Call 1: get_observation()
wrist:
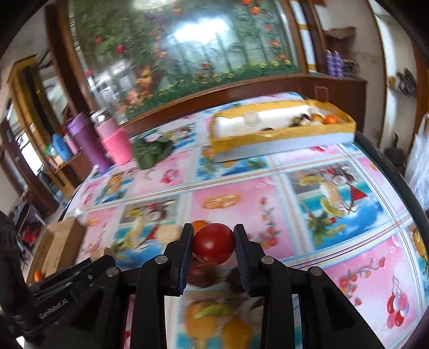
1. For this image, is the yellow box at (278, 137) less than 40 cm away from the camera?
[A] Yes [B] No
[A] Yes
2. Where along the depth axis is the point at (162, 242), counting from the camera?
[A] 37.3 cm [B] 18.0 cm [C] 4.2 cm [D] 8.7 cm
[B] 18.0 cm
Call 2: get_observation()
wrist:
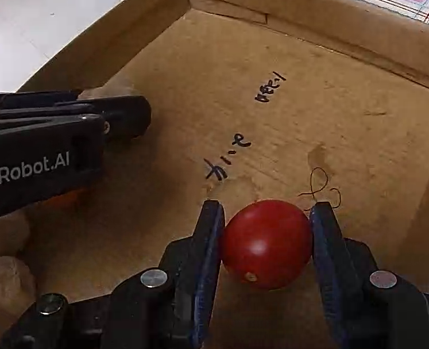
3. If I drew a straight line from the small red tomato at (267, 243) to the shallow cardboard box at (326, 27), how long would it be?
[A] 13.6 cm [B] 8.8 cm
[A] 13.6 cm
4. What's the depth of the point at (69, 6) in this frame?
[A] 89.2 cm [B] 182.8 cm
[B] 182.8 cm
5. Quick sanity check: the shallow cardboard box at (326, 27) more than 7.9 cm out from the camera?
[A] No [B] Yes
[B] Yes
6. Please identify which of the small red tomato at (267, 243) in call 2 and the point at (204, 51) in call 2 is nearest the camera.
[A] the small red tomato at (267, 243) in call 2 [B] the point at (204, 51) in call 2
[A] the small red tomato at (267, 243) in call 2
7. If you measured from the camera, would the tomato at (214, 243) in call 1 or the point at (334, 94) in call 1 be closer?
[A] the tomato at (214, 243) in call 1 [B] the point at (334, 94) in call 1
[A] the tomato at (214, 243) in call 1
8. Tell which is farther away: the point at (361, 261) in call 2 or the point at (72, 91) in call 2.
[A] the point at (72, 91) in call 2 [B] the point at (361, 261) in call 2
[A] the point at (72, 91) in call 2
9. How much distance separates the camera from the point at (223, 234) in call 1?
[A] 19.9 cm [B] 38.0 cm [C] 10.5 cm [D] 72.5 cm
[C] 10.5 cm
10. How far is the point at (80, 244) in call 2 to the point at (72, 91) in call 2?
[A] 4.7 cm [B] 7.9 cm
[B] 7.9 cm
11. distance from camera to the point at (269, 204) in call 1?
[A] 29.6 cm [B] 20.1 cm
[B] 20.1 cm
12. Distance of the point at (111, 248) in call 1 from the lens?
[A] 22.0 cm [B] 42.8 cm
[A] 22.0 cm
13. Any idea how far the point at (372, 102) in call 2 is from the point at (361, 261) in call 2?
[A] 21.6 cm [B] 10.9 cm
[B] 10.9 cm
